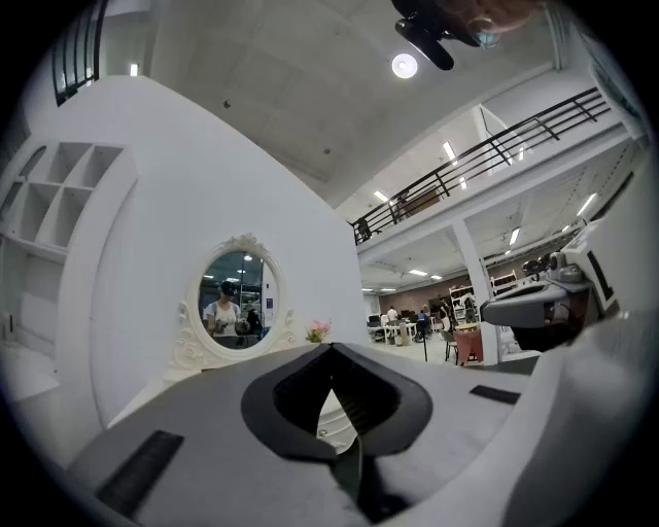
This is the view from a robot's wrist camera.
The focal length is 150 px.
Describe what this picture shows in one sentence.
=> A fisheye view from a gripper shows a large white indoor space with an ornate oval mirror by a white wall, shelves on the left, and people near tables in the background beneath a railed upper level.
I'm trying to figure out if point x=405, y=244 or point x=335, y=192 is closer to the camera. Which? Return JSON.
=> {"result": "point x=405, y=244"}
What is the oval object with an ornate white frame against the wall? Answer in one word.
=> Mirror
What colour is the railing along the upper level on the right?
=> The railing is black.
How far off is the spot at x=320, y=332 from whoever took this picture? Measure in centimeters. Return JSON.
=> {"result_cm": 87.5}
